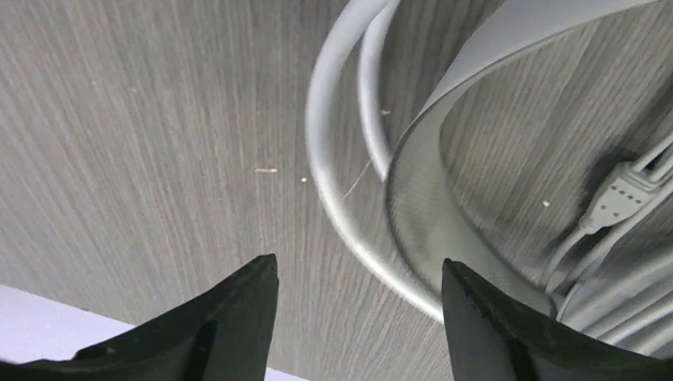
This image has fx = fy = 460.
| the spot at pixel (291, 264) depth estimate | 26.3 centimeters |
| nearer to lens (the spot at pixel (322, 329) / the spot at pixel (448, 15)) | the spot at pixel (448, 15) |
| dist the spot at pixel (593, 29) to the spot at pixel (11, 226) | 36.6 centimeters |
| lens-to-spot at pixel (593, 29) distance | 12.6 centimeters |
